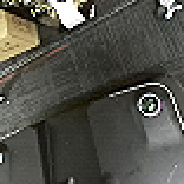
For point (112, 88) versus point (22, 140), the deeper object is point (112, 88).
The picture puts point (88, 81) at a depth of 0.86 metres.
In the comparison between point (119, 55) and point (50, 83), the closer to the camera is point (119, 55).
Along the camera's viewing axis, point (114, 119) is 0.52 metres out.
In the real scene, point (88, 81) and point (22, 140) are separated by 0.34 metres, point to point.
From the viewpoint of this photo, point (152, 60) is 0.74 metres away.
